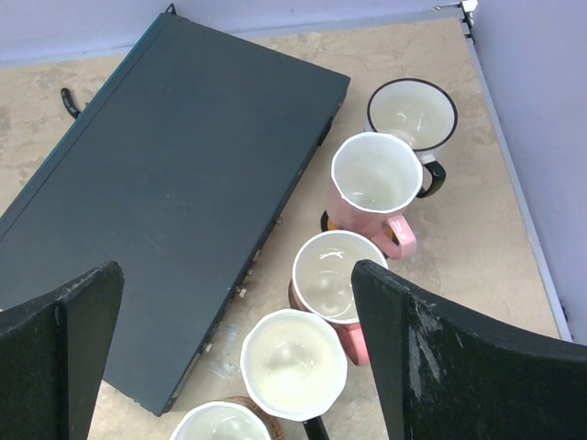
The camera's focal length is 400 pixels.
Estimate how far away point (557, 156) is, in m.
0.446
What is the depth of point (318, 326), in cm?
32.1
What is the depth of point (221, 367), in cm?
42.9
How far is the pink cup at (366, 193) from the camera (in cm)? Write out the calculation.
Physical span ~ 8.1 cm
Endpoints: (328, 190), (414, 198)
Span in the image = sqrt((414 - 328)**2 + (198 - 190)**2) = 86 px
Depth = focal length * physical span / span in the image = 400 * 8.1 / 86 = 37.7 cm
